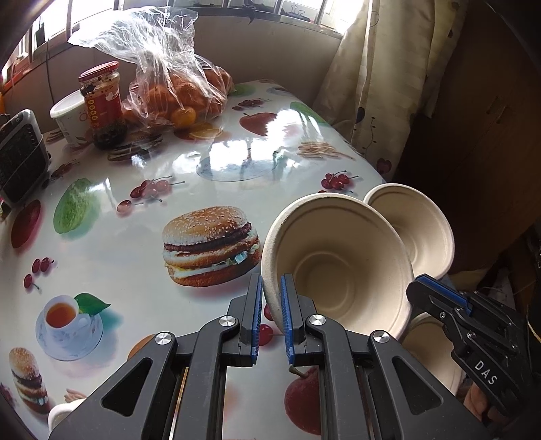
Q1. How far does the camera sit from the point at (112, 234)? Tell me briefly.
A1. Depth: 17.2 centimetres.

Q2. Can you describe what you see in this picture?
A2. My black gripper is at the rim of a cream-coloured cup over a table with a food-patterned covering, with more cream cups to the right and a jar and a bag of orange fruit at the back.

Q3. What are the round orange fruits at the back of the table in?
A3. A clear plastic bag

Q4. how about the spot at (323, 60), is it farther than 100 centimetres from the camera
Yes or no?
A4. no

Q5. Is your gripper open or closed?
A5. It is nearly closed, with its fingertips close together at the rim of a cup.

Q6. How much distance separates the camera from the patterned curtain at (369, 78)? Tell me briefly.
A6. Close to 34.3 centimetres.

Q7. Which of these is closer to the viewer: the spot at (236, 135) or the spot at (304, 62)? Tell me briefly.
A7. The spot at (236, 135) is closer.

